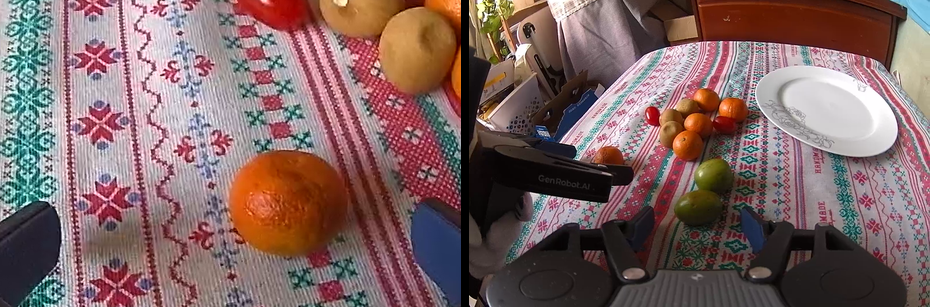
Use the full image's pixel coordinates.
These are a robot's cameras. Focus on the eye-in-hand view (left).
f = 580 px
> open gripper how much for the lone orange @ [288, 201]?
3.2 centimeters
